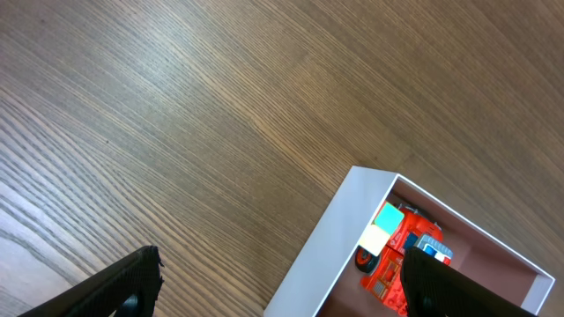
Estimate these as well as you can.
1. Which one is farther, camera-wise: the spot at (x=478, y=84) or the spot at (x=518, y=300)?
The spot at (x=478, y=84).
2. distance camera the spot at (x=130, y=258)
0.081 m.
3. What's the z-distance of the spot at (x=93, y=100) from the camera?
0.274 m.
